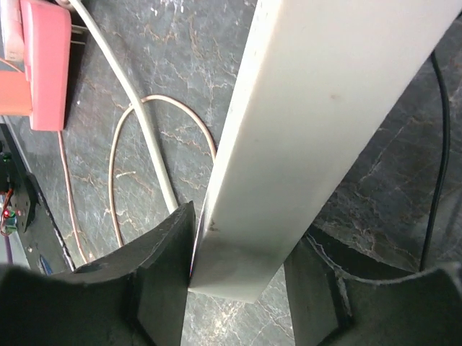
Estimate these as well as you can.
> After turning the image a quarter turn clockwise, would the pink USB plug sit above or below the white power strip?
above
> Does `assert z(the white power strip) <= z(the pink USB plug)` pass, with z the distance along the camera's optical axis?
yes
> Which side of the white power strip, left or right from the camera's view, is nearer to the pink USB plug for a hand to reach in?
left
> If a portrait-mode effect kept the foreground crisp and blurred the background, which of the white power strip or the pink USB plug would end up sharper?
the white power strip
